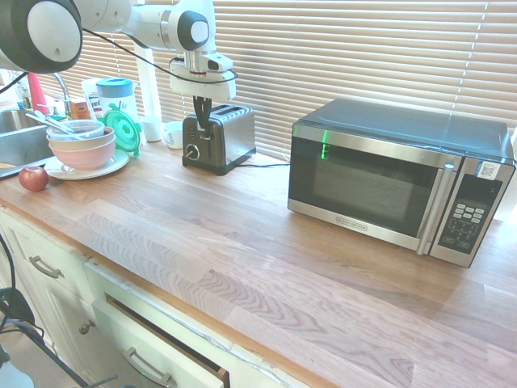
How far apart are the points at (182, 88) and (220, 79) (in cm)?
13.3
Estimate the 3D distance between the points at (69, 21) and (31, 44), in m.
0.06
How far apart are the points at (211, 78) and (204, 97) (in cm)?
6.1
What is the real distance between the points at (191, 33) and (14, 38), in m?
0.41
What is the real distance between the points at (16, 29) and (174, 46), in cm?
41.4
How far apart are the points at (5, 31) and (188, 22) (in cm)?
41.2
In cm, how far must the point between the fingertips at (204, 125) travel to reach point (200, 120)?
2.3
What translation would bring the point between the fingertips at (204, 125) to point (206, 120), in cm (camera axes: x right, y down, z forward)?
0.9, -0.9, -2.3
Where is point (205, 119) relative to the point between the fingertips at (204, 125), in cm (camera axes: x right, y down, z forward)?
0.7, -1.4, -2.5
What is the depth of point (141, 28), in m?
0.73
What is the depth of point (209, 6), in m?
0.77
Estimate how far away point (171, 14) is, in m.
0.70
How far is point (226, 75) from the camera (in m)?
0.83
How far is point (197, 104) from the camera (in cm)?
92.5
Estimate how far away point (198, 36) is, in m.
0.74
